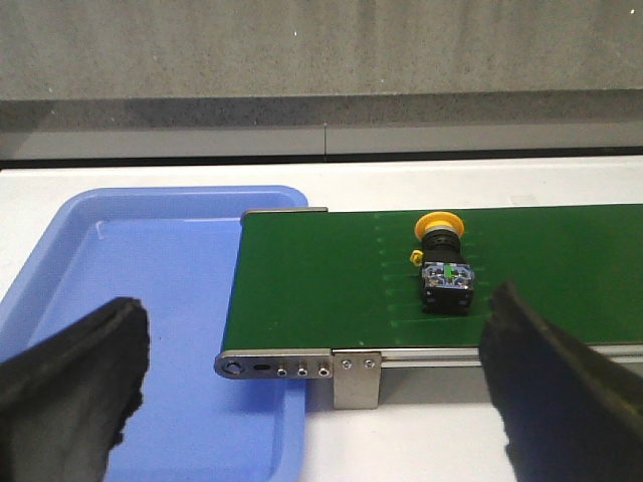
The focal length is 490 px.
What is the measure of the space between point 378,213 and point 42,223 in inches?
14.48

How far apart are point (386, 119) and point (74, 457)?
21.48 inches

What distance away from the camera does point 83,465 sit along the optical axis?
85 mm

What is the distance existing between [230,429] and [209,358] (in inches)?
2.54

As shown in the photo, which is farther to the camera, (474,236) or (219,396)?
(474,236)

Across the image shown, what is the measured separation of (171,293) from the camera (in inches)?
18.20

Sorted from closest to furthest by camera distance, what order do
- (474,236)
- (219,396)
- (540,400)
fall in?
(540,400), (219,396), (474,236)

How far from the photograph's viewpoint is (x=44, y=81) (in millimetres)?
601

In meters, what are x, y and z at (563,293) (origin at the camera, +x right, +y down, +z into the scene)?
(0.179, 0.056, 0.368)

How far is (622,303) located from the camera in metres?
0.359

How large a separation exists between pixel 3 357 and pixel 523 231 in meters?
0.436

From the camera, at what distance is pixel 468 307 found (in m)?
0.353

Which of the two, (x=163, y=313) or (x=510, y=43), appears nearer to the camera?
(x=163, y=313)

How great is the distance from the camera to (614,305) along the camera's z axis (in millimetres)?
358

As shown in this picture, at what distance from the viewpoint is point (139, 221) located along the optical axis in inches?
21.26

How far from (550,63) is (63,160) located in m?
0.620

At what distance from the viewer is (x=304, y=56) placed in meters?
0.655

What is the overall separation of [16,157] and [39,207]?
10.1cm

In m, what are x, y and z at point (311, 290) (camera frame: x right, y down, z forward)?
(-0.008, 0.055, 0.378)

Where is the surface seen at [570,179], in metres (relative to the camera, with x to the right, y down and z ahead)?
(0.294, -0.047, 0.589)

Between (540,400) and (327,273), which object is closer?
(540,400)

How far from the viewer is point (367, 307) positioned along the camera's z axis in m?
0.364

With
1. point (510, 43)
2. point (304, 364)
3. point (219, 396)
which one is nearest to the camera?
point (304, 364)
